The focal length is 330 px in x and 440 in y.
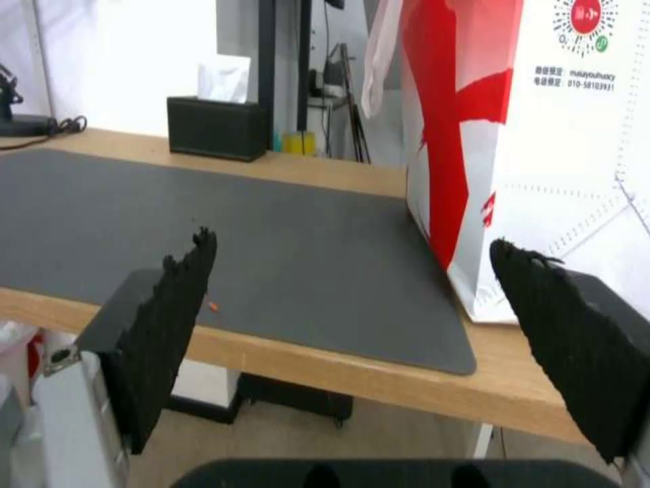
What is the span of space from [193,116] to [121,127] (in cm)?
37.2

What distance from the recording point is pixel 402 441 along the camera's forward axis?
1.29 m

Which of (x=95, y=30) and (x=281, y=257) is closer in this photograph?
(x=281, y=257)

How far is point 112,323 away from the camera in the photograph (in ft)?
0.26

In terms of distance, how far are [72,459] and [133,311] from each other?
2.8cm

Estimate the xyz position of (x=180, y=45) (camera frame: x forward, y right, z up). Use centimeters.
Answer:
(87.3, -39.6, 40.4)

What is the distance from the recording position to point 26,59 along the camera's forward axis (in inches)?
35.77

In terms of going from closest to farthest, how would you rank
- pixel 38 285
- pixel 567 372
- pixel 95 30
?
1. pixel 567 372
2. pixel 38 285
3. pixel 95 30

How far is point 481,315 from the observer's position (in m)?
0.30

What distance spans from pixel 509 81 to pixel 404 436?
1.25 m

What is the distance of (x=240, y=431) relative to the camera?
49.69 inches

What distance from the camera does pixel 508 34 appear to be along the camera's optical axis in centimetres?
24.5

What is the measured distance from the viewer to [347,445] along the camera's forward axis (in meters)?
1.25

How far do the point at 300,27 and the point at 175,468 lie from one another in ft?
4.39

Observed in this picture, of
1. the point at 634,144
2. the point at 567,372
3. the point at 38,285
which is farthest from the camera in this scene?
the point at 38,285

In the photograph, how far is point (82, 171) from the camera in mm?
580

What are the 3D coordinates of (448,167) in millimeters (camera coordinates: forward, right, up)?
(311, 114, 56)

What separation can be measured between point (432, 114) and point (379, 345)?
0.585ft

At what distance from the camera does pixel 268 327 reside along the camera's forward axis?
0.927 feet

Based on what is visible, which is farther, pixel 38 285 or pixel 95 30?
pixel 95 30

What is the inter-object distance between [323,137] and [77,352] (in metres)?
2.03

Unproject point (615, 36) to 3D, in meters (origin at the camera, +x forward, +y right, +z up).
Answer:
(0.238, 0.209, 0.115)

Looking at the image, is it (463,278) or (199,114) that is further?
(199,114)
